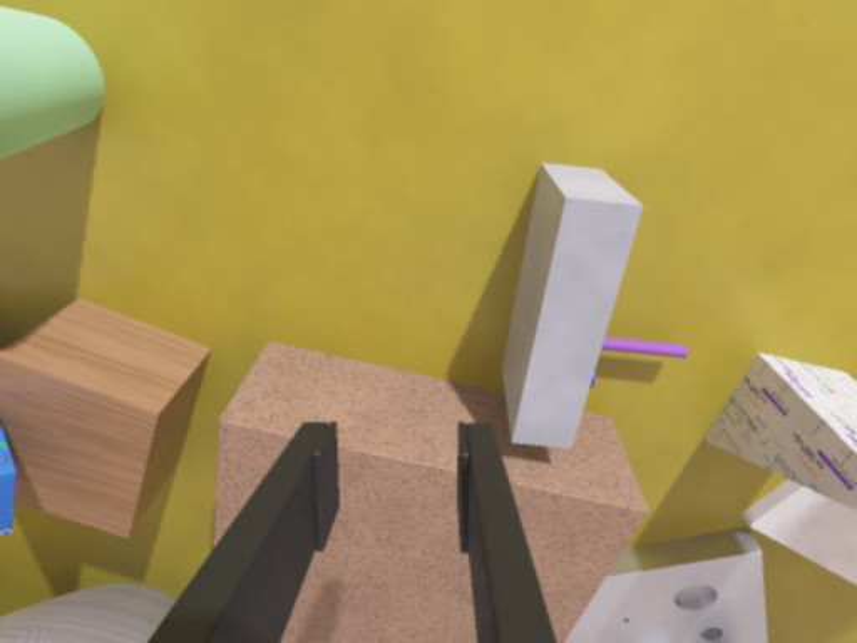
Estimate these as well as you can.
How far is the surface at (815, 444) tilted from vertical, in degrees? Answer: ~0°
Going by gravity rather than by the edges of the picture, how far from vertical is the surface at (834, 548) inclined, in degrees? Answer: ~90°
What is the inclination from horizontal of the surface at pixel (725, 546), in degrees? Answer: ~90°
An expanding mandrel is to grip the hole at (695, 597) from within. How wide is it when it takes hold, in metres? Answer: ~0.03 m
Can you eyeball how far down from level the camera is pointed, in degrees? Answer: ~61°
